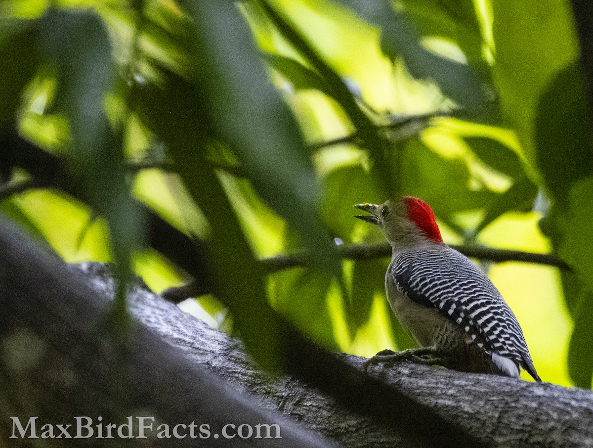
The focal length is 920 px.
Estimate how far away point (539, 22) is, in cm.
35.7
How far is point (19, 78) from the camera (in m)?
0.279
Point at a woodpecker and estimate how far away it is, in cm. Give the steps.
Pixel: (446, 294)
Edge pixels: (368, 203), (535, 380)
Size in the image = √((535 − 368)² + (380 − 203)²) = 243 px
Physical size ≈ 14.8 cm
Distance = focal length × physical size / size in the image = 920 × 14.8 / 243 = 56.0 cm
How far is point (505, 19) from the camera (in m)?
0.347
